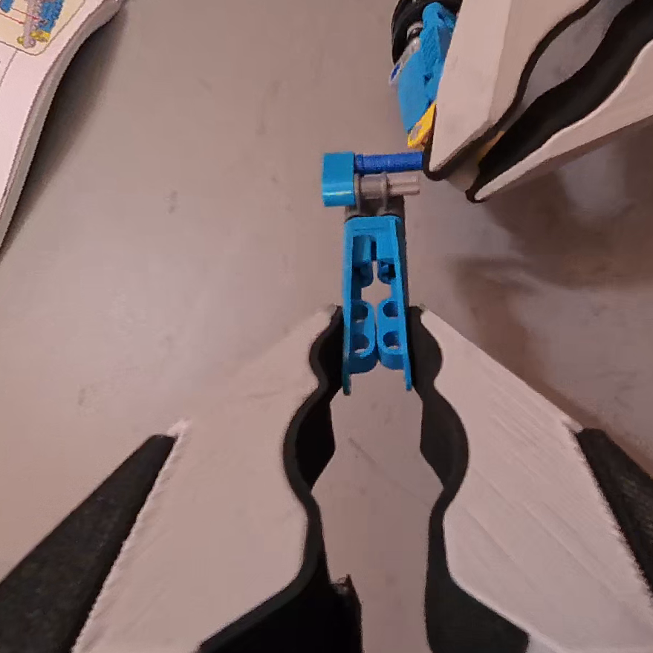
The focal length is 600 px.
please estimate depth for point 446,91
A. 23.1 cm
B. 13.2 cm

B. 13.2 cm

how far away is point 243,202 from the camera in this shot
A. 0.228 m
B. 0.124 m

A. 0.228 m

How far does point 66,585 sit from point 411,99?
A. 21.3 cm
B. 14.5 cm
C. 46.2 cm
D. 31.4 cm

B. 14.5 cm

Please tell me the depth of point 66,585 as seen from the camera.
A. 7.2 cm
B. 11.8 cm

A. 7.2 cm

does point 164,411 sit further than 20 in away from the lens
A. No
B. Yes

A. No

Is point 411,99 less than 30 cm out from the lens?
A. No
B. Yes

B. Yes

